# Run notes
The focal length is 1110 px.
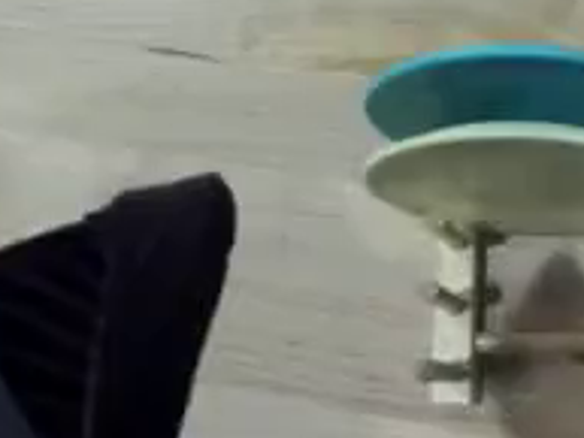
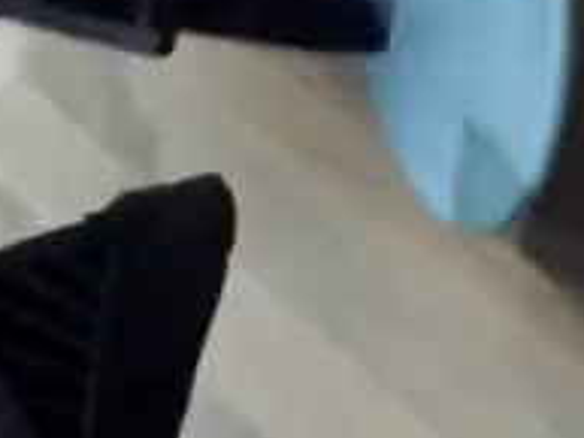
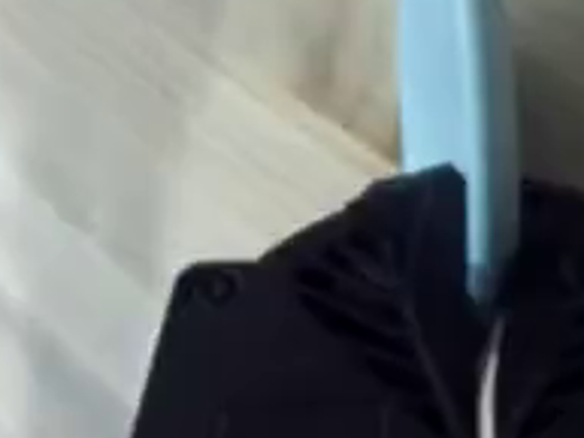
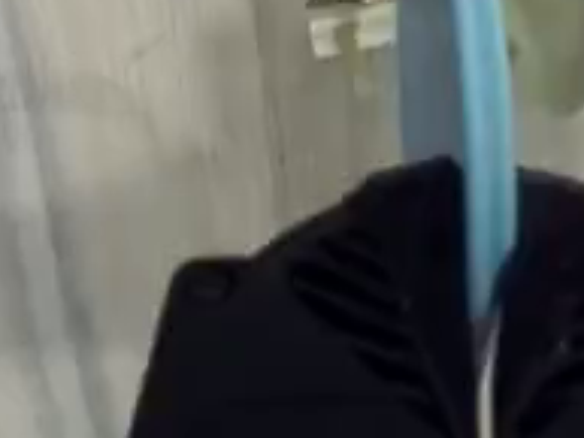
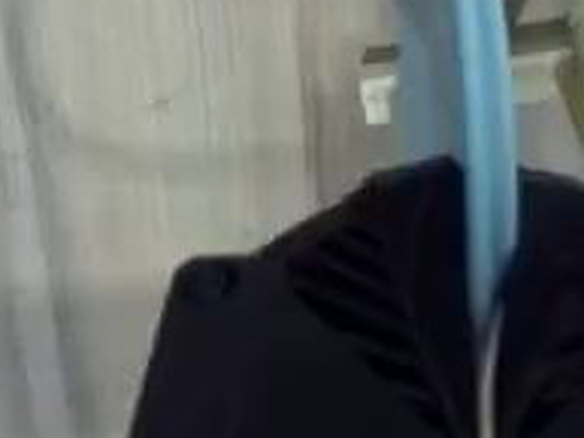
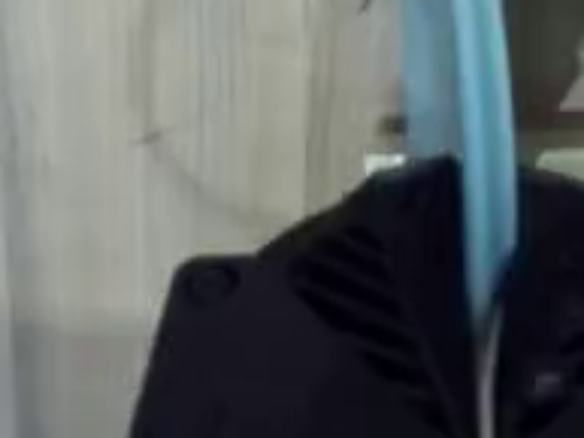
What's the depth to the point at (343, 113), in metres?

0.30 m

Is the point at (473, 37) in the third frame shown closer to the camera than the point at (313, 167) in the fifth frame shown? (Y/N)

Y

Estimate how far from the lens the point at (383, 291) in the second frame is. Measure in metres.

0.32 m

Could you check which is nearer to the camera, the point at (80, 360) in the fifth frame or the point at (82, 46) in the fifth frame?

the point at (82, 46) in the fifth frame

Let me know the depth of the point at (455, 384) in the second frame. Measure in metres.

0.30 m

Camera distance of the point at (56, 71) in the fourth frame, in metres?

0.43 m

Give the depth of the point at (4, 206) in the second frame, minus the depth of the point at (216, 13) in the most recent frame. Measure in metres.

0.16 m

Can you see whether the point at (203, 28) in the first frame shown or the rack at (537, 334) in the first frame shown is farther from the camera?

the point at (203, 28) in the first frame shown

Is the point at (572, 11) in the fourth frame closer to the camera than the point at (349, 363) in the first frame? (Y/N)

Y

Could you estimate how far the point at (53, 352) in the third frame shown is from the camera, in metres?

0.42 m

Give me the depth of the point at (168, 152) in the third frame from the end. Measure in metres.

0.45 m

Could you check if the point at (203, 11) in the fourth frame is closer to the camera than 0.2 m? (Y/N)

N

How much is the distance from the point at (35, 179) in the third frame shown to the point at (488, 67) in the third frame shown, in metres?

0.27 m

